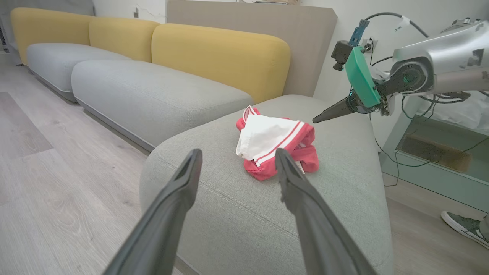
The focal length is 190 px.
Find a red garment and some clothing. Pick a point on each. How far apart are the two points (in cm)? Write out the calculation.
Red garment: pixel (258, 166), depth ≈ 37.1 cm
Clothing: pixel (269, 133), depth ≈ 39.7 cm
Difference in the image plane ≈ 7.1 cm
Depth difference = 39.7 - 37.1 = 2.6 cm
Distance = √(difference in the image plane² + depth difference²) = √(7.1² + 2.6²) = 7.6 cm
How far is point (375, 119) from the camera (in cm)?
130.9
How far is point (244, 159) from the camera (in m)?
0.421
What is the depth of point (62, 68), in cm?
124.2
